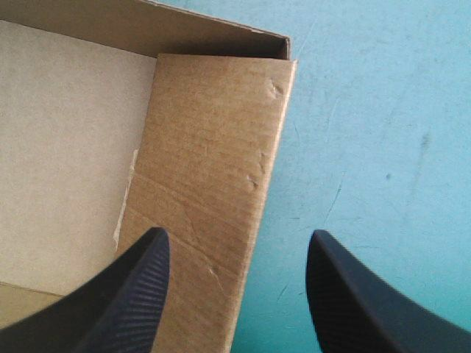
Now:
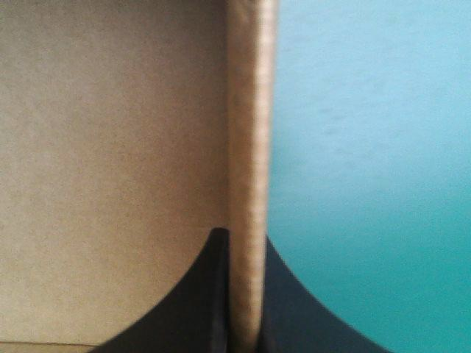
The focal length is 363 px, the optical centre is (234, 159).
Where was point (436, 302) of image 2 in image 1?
out of view
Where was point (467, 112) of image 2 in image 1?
out of view
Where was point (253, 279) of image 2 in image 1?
moved
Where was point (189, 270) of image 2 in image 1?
on the gripper
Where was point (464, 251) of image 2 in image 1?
out of view
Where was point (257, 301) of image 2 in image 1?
moved
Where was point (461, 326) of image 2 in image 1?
out of view
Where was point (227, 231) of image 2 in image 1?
on the gripper
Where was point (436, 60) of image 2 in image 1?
out of view
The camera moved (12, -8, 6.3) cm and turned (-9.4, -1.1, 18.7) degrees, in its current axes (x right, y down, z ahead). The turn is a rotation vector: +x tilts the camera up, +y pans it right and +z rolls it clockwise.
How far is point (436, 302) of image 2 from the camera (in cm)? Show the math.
Match in image 1: out of view, so can't triangulate
Depth ≈ 22.3 cm
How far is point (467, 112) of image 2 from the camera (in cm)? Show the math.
Match in image 1: out of view, so can't triangulate
Depth ≈ 19.9 cm
